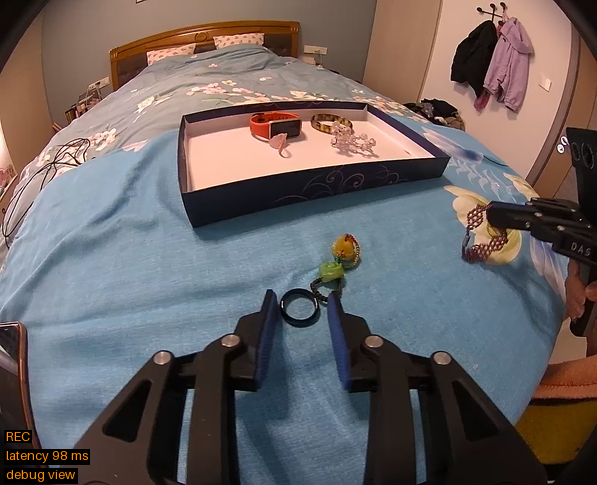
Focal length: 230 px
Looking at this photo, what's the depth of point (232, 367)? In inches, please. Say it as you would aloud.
Three inches.
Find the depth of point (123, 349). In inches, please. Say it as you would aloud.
Four inches.
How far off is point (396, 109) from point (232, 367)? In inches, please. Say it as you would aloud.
Forty inches.
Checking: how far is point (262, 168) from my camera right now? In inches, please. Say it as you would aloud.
Eight inches.
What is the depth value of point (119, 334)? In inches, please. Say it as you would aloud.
Four inches.
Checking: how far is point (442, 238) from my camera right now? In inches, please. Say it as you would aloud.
Seven inches.
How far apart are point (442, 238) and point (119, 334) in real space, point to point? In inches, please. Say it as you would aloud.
Ten inches.
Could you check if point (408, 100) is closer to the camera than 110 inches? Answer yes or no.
Yes.
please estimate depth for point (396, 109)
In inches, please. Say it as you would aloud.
Thirty-one inches.
